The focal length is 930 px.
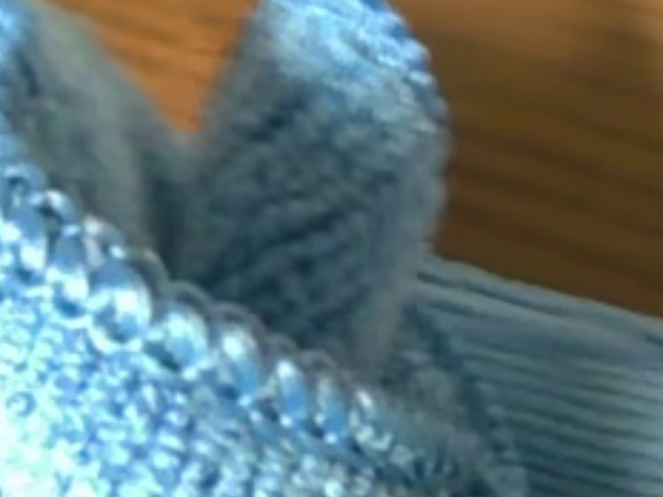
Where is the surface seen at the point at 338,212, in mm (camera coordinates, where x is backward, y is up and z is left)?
(-86, 3, 0)

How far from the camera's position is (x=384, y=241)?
8.6 cm

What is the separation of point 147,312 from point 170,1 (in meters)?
0.106

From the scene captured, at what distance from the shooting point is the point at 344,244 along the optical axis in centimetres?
8.5

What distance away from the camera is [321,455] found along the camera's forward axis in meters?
0.068

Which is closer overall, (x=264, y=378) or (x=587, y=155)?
(x=264, y=378)

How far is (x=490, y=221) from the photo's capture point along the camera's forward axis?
0.139 m

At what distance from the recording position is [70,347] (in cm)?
6.5

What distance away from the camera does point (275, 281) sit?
8.4 cm

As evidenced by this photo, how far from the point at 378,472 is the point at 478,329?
65 mm

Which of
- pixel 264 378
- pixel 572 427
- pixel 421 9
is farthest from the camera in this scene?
pixel 421 9

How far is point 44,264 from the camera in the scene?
6.5 cm

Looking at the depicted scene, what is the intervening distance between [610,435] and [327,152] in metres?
0.063

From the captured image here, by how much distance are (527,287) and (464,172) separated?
2.0 centimetres

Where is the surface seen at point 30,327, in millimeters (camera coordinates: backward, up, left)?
(-65, -6, 22)

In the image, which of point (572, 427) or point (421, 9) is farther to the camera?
point (421, 9)

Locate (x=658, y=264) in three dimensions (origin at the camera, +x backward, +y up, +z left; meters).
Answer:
(-0.135, -0.002, -0.044)

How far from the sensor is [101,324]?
0.211ft

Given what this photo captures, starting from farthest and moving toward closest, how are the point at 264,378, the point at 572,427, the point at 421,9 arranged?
the point at 421,9
the point at 572,427
the point at 264,378

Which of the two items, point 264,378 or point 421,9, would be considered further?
point 421,9

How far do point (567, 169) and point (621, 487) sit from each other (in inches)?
1.76

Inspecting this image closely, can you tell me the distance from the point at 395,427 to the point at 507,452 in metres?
0.057

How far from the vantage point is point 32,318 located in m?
0.065
